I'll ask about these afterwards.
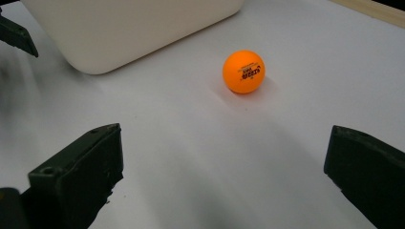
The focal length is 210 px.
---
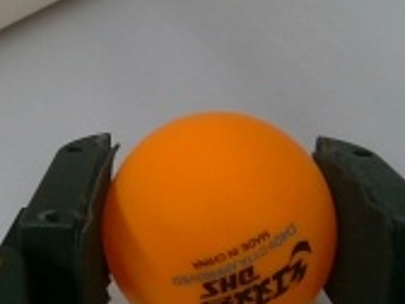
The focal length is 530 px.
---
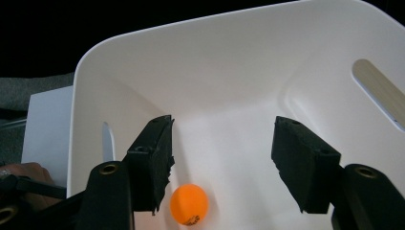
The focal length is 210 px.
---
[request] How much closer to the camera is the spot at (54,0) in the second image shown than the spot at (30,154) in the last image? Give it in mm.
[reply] 118 mm
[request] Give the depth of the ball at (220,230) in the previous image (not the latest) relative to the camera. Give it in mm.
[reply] 63 mm
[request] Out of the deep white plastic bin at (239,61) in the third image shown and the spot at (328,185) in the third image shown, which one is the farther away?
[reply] the deep white plastic bin at (239,61) in the third image shown
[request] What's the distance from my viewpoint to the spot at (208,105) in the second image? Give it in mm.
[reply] 149 mm
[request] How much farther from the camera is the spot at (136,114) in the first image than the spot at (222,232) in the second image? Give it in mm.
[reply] 138 mm
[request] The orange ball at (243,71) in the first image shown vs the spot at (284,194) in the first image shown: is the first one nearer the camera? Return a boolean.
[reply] false
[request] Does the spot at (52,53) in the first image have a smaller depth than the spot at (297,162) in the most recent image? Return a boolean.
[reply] false
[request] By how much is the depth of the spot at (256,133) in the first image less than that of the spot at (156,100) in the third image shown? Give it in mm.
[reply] 59 mm
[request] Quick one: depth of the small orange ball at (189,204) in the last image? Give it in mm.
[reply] 219 mm
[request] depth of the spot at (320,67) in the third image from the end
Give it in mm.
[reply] 227 mm
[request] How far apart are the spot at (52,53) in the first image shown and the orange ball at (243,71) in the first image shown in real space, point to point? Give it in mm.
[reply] 250 mm
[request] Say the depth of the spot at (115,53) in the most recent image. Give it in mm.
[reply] 174 mm
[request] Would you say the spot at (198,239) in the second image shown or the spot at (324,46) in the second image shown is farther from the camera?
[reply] the spot at (324,46) in the second image shown
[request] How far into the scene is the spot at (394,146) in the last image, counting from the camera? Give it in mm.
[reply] 195 mm
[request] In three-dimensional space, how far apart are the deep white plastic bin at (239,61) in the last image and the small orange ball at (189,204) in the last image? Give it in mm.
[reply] 164 mm
